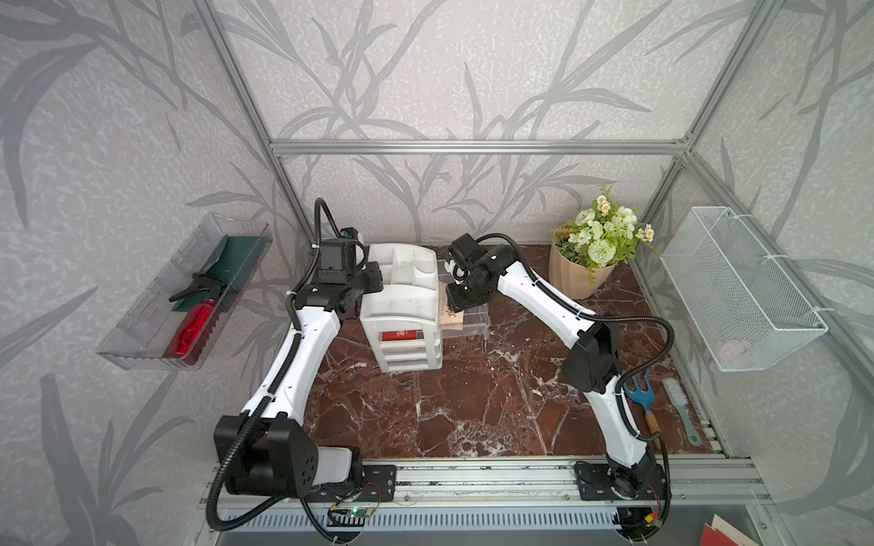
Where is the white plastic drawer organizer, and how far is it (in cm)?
(401, 320), 74.2 cm
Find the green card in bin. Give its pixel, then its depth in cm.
(230, 264), 74.9 cm
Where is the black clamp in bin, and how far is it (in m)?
(215, 287), 0.668 m
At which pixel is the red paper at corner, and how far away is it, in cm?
(711, 536), 68.7 cm
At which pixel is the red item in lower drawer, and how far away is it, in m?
(393, 335), 0.905 m
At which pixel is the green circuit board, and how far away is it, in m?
(355, 511), 0.721 m
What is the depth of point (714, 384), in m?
0.894
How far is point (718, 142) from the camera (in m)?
0.877
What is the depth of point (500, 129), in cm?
94.6
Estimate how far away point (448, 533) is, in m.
0.699
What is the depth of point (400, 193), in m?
1.111
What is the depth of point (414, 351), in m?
0.874
